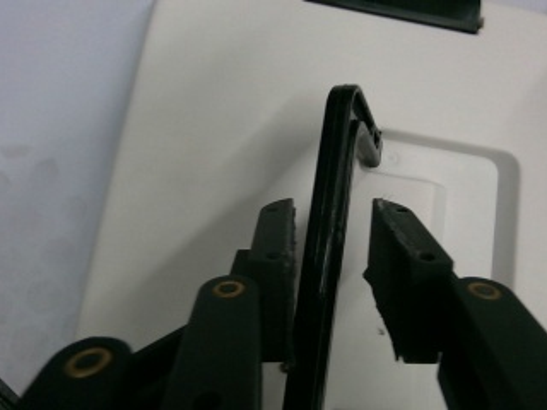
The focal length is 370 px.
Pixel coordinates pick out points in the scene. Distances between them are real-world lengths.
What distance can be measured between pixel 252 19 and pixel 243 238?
0.262 feet

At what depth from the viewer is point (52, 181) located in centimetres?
15.6

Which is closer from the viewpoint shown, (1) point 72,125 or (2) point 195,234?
(2) point 195,234

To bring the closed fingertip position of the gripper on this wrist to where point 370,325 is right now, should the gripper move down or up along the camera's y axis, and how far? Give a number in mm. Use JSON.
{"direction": "down", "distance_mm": 33}

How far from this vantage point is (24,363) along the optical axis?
0.484 ft

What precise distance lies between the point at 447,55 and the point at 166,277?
0.422 feet

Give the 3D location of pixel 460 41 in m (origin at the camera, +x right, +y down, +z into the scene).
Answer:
(0.071, -0.062, 0.135)

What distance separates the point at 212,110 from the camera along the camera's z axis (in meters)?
0.132

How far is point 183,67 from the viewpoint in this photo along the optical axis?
13.5 cm

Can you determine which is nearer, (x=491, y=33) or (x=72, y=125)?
(x=491, y=33)

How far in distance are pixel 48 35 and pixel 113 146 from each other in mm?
56

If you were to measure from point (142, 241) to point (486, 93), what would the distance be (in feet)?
0.441

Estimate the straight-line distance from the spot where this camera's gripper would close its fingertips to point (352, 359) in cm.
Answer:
4.6

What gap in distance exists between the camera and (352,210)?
12.8 centimetres

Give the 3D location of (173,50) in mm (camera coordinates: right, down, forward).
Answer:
(-36, -56, 136)

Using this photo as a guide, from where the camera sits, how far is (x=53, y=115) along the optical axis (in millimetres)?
159

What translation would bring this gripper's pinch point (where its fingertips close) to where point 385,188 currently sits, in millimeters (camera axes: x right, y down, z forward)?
(22, -13, 18)

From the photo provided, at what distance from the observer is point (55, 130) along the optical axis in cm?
15.8

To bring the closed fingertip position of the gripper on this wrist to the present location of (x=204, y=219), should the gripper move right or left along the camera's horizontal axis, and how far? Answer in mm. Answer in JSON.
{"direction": "left", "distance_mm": 41}

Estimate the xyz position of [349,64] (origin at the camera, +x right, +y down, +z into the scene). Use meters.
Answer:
(0.028, -0.052, 0.134)

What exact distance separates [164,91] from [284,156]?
4.8cm

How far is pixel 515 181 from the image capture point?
0.130 meters

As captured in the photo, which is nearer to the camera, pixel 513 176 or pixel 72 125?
pixel 513 176

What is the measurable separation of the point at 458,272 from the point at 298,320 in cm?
8.4

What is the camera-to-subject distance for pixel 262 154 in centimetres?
13.0
